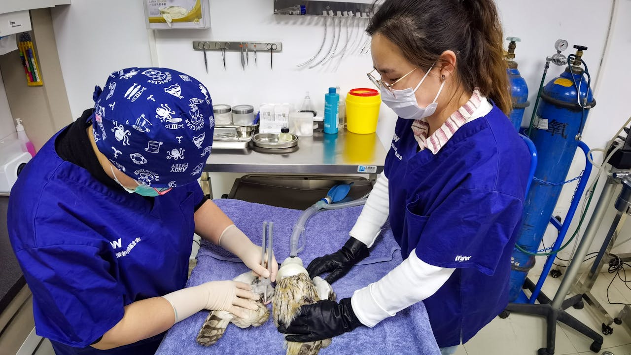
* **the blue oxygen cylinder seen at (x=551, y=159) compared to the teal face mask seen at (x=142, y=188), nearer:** teal face mask
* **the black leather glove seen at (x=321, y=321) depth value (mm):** 1148
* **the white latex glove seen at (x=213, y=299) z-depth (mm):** 1194
